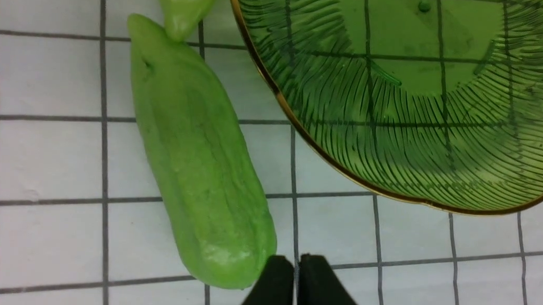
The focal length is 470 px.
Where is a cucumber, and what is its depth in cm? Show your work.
Pixel: (210, 187)
Opposite edges: (153, 21), (243, 287)
Size in pixels = sqrt((243 - 153)**2 + (287 - 21)**2) = 281 px
Real size ~ 12.5 cm
Depth = focal length * real size / size in pixels = 470 * 12.5 / 281 = 20.9 cm
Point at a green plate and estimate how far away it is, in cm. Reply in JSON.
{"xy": [442, 79], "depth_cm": 28.6}
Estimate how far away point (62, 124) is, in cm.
22.6
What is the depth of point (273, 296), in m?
0.092
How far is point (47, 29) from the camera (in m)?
0.228
